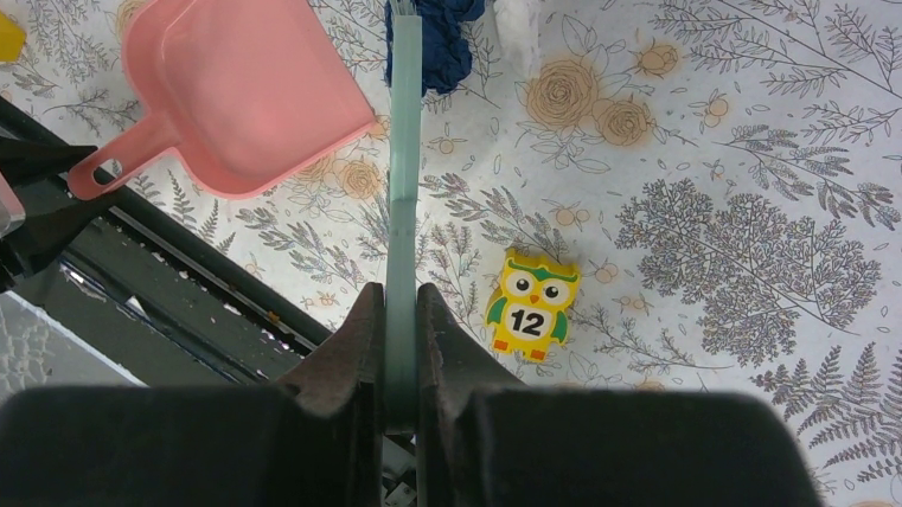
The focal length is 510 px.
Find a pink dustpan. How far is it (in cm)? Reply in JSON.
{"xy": [241, 79], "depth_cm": 35.2}
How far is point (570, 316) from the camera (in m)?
0.350
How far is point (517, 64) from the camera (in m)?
0.311
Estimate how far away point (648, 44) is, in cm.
29.3
